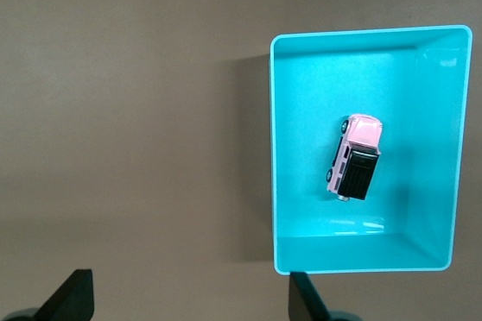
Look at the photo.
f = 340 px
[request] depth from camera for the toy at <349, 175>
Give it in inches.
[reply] 19.0 in
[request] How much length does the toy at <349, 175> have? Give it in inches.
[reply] 5.2 in
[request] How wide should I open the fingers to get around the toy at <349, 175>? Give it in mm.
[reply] 59 mm
